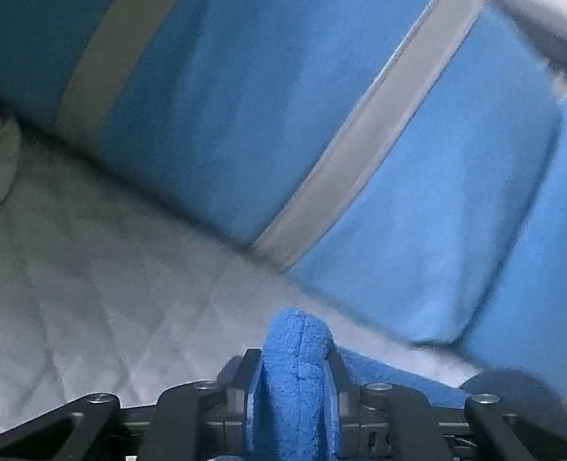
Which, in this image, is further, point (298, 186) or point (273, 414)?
point (298, 186)

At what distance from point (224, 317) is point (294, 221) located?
0.104 meters

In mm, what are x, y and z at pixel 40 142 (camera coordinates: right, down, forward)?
(-211, -78, 380)

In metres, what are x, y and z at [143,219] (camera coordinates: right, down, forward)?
(-0.116, -0.010, 0.393)

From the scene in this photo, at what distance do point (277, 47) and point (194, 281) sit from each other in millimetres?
191

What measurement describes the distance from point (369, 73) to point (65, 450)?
367 millimetres

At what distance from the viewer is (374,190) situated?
0.405 metres

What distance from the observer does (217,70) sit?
35.4 centimetres

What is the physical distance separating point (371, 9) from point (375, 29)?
0.69 inches

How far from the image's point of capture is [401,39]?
37.8 cm

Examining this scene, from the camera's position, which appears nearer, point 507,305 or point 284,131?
point 284,131

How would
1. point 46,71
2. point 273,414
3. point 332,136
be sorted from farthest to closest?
1. point 332,136
2. point 46,71
3. point 273,414

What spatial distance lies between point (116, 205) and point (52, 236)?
0.241 ft

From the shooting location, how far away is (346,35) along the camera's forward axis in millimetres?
364

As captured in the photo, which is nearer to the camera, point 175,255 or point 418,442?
point 418,442

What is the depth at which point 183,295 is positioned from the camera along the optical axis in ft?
1.142

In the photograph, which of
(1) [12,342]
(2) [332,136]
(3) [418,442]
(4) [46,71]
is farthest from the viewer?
(2) [332,136]

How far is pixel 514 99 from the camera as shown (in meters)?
0.409

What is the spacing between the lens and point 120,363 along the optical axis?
0.271m

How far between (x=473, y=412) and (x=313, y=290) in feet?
1.140

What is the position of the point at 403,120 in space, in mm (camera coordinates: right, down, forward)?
(102, -95, 399)

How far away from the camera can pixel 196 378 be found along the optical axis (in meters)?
0.291

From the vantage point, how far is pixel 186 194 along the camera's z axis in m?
0.397
